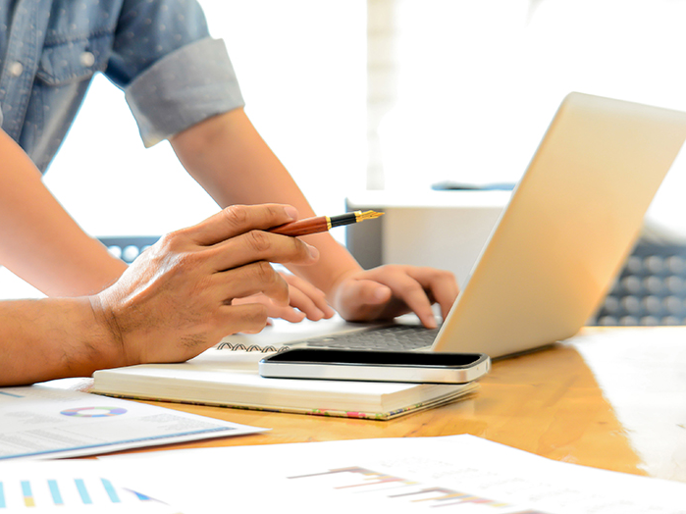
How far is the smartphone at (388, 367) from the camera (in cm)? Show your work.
Edges: (259, 361), (489, 370)
Physical span parallel to the image plane ≈ 16.7 cm
Span in pixels = sqrt((489 - 259)^2 + (370 - 361)^2) = 230 px
Focal length ≈ 670 px
Distance from the camera = focal length * physical span / span in pixels = 670 * 16.7 / 230 = 48.6 cm
